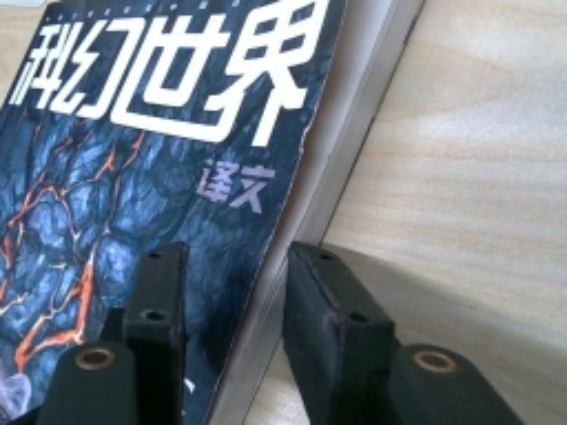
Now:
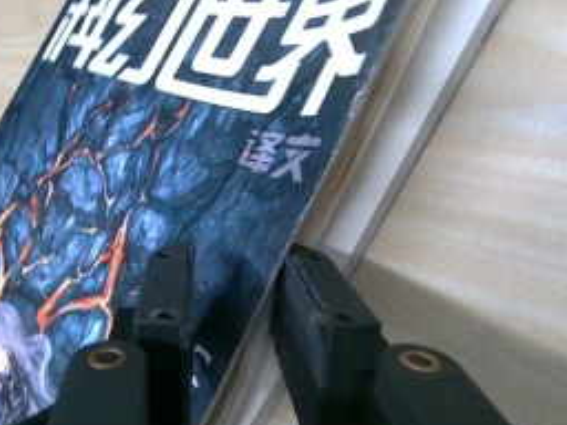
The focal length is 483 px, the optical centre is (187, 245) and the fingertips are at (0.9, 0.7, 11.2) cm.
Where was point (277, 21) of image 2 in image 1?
[220, 50]
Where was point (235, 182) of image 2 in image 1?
[195, 211]
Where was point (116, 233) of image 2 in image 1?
[84, 266]
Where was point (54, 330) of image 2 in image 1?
[32, 368]
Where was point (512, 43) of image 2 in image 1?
[430, 50]
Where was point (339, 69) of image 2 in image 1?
[284, 102]
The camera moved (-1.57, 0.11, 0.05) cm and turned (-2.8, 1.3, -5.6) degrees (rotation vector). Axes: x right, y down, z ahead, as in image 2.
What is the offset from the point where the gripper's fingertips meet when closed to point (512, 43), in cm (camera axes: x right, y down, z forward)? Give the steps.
In image 1: (430, 50)
Lens distortion: small
Corrected for the turn = (430, 50) rotated by (2.8, -1.3, 5.6) degrees = (440, 49)
Disparity in x = 440 − 512 = -72 px
Pixels from centre = 440 − 187 = 253 px
Depth = (focal length × move right − pixels from centre × move ahead) ÷ disparity = (483 × (-1.57) − 253 × 0.05) ÷ (-72) = (-758.31 − 12.65) ÷ (-72) = -770.96 ÷ (-72) = 10.7 cm
Right of the camera = (x − centre x) × depth ÷ focal length = (512 − 187) × 10.7 ÷ 483 = 7.2 cm
Down from the camera = (y − centre y) × depth ÷ focal length = (43 − 245) × 10.7 ÷ 483 = -4.5 cm
Offset = (right, down, depth) − fingertips = (7.2, -4.5, 10.7) − (0.9, 0.7, 11.2) = (6.3, -5.2, -0.5) cm
Between the fingers? no
